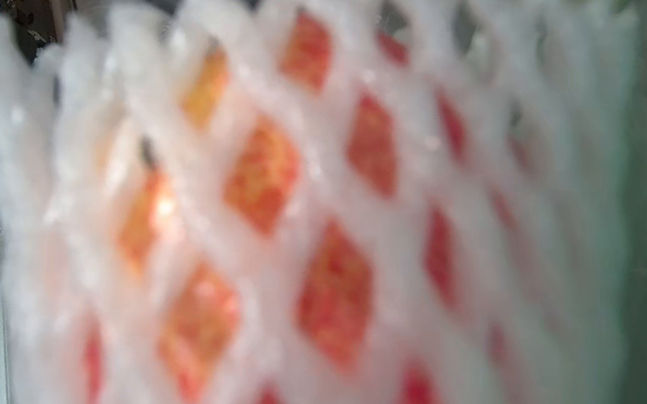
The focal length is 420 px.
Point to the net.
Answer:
(285, 212)

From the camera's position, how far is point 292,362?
0.056 m

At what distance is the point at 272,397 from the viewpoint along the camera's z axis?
5.6 cm

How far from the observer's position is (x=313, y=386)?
0.056 m

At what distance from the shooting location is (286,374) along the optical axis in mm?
56

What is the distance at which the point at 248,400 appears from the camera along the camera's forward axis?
0.181ft
